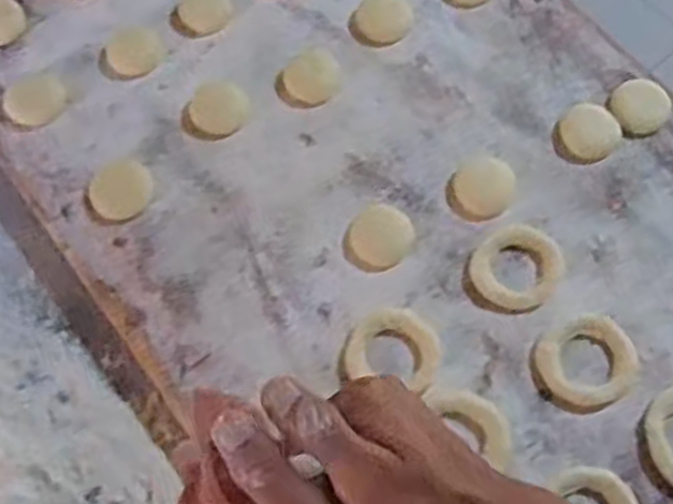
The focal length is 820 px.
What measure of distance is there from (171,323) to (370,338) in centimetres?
13.0

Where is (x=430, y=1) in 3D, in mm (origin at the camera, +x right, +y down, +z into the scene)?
(74, -197, 640)

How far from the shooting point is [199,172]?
0.584 meters

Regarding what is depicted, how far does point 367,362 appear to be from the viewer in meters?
0.523

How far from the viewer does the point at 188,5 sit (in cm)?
63.8

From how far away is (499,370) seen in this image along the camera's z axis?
522 mm

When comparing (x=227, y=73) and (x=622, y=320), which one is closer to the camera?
(x=622, y=320)

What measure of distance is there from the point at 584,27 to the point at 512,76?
0.240ft

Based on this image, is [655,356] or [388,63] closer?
[655,356]

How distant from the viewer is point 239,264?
1.827 feet

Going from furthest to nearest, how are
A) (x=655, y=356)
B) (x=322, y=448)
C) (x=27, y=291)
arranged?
(x=27, y=291) → (x=655, y=356) → (x=322, y=448)

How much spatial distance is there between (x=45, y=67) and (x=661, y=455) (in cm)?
50.8

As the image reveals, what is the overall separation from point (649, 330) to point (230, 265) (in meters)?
0.280

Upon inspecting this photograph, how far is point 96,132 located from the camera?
59.8cm

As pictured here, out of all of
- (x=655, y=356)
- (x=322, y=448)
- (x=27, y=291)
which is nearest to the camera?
(x=322, y=448)

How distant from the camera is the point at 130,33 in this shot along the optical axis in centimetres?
62.9

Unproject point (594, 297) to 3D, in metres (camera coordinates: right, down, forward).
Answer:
(0.171, 0.030, 0.540)

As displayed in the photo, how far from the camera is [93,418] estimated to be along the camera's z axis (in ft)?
1.759

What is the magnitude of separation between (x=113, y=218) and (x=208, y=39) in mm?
160

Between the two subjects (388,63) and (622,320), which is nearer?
(622,320)

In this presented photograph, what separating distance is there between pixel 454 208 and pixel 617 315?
13.0cm

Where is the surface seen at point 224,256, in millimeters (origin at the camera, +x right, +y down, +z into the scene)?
(-76, 3, 559)

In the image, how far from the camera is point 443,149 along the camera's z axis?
58.6 centimetres
